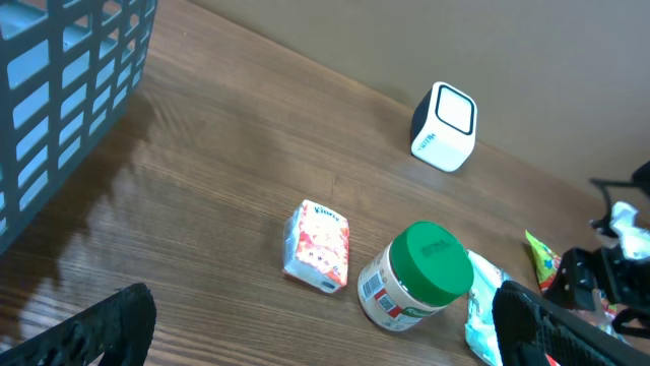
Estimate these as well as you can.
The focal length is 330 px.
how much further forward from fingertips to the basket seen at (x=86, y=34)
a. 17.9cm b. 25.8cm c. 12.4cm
c
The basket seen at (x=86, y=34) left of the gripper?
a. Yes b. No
a
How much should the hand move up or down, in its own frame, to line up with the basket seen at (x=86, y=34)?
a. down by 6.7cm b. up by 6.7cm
b
